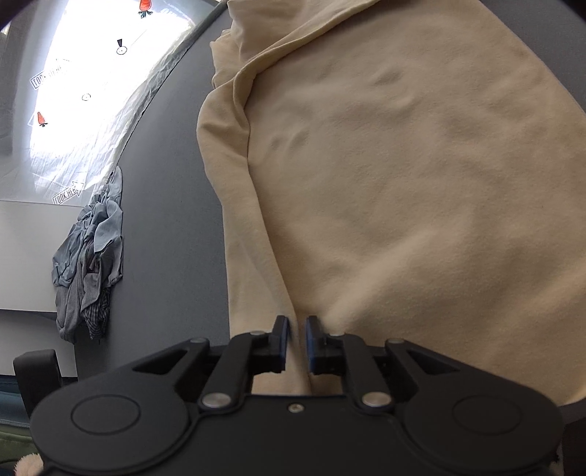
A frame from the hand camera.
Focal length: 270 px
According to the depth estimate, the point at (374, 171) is 150 millimetres from the camera.
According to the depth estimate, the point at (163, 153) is 400 millimetres from the camera.
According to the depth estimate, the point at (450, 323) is 111 millimetres from the camera.
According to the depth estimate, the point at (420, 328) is 119 millimetres from the camera.
